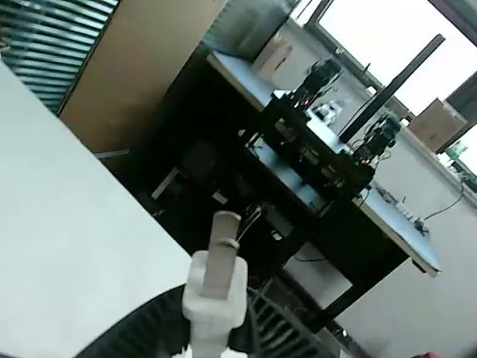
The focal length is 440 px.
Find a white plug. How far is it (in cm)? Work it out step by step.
Pixel: (216, 285)
Edge pixels: (183, 304), (245, 306)
Apparent size = √((245 − 183)² + (306 − 304)²) = 62 px
Actual size ≈ 1.7 cm
Distance = focal length × actual size / apparent size = 440 × 1.7 / 62 = 12.1 cm
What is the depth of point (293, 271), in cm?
202.7
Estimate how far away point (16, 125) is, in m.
0.513
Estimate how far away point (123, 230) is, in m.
0.492
